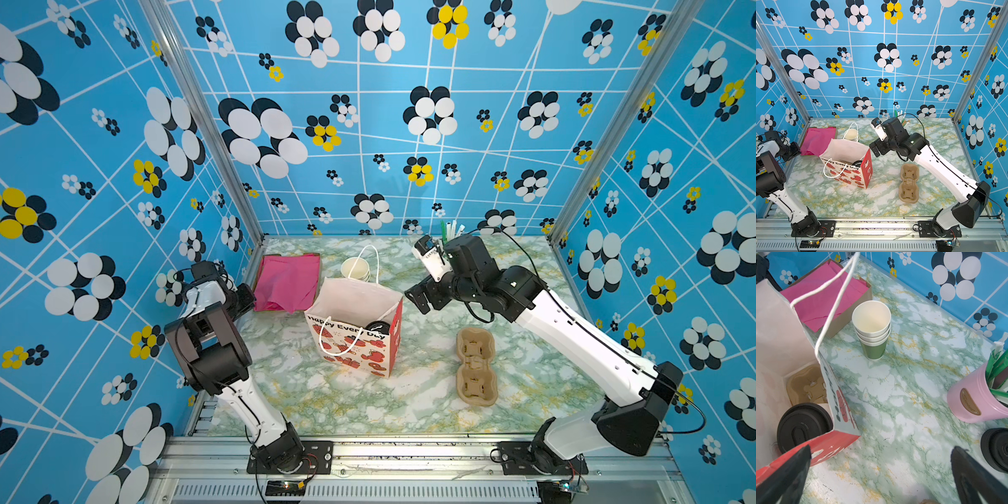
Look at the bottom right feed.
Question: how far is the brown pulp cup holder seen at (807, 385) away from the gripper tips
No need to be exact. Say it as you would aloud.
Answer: fourteen inches

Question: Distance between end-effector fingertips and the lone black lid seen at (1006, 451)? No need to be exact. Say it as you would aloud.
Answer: fifteen inches

